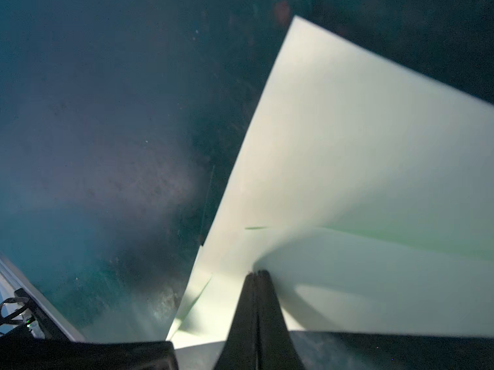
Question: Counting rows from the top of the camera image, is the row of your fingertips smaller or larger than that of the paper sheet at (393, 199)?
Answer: larger

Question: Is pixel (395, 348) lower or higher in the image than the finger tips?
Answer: lower

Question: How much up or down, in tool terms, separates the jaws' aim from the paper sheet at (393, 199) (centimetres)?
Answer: 4.9 up

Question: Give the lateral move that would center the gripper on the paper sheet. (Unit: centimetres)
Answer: 4.2 right

